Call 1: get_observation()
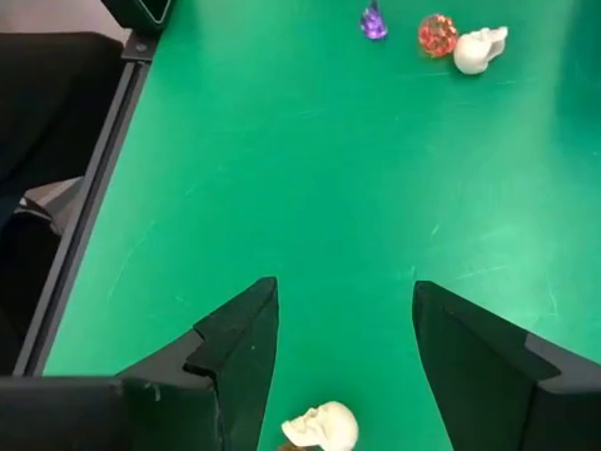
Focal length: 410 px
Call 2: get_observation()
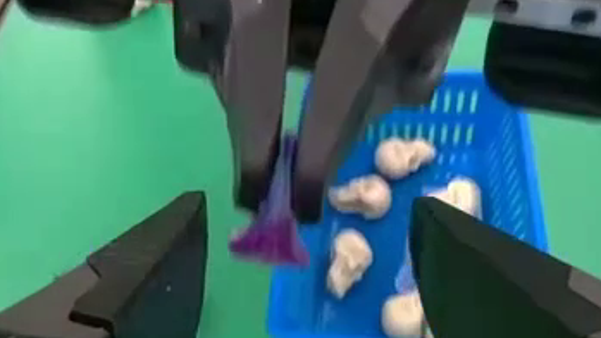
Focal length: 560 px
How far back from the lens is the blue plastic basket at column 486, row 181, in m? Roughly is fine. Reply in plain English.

From the look of it, the blue plastic basket at column 486, row 181 is 0.31 metres from the camera.

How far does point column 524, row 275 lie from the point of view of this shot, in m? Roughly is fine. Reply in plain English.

Point column 524, row 275 appears at a camera distance of 0.07 metres.

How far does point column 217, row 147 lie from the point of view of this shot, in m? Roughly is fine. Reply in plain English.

The picture puts point column 217, row 147 at a depth of 0.37 metres.

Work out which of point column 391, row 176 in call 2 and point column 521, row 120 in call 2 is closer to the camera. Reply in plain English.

Between point column 391, row 176 in call 2 and point column 521, row 120 in call 2, the one more in the foreground is point column 521, row 120 in call 2.

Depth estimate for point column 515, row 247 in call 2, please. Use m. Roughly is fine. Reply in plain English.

The range from the camera to point column 515, row 247 in call 2 is 0.08 metres.

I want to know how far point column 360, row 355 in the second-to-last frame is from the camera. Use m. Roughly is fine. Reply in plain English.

The camera's distance to point column 360, row 355 in the second-to-last frame comes out to 0.20 metres.

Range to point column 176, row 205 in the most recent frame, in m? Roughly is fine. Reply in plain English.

Point column 176, row 205 in the most recent frame has a depth from the camera of 0.10 metres.

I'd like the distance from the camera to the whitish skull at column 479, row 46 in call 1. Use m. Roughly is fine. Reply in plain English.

Along the camera's viewing axis, the whitish skull at column 479, row 46 in call 1 is 0.22 metres out.

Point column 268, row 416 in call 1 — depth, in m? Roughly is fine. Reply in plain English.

Measured from the camera, point column 268, row 416 in call 1 is 0.20 metres away.

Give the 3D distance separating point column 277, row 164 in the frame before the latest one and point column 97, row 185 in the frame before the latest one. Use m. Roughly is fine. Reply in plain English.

The direct distance between point column 277, row 164 in the frame before the latest one and point column 97, row 185 in the frame before the latest one works out to 0.12 metres.

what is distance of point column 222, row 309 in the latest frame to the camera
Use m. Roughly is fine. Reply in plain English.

Relative to the camera, point column 222, row 309 in the latest frame sits at a depth of 0.31 metres.

